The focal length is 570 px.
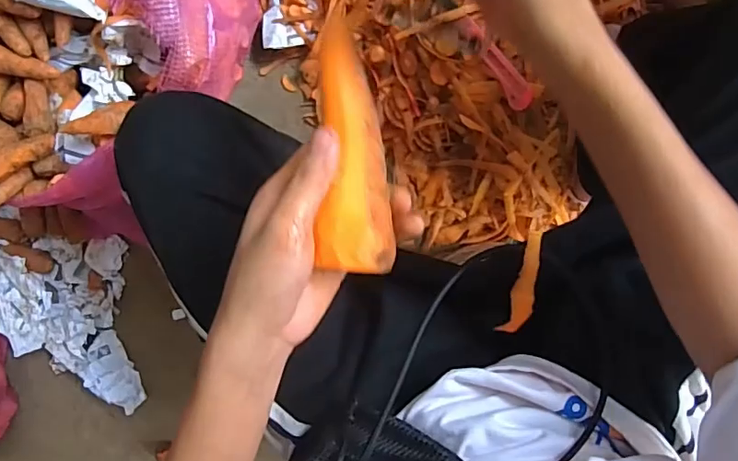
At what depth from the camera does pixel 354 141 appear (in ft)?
0.985

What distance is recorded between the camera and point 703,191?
0.799ft

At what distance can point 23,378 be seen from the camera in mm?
1000

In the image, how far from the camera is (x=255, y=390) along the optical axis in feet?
1.037

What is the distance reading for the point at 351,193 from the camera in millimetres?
295

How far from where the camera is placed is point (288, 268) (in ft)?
0.941

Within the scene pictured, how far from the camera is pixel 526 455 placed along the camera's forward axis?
0.344 meters

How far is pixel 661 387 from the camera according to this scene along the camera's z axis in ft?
1.162

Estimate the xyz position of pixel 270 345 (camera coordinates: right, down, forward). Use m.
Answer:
(-0.054, 0.064, 0.306)

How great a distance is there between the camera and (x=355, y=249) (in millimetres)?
294
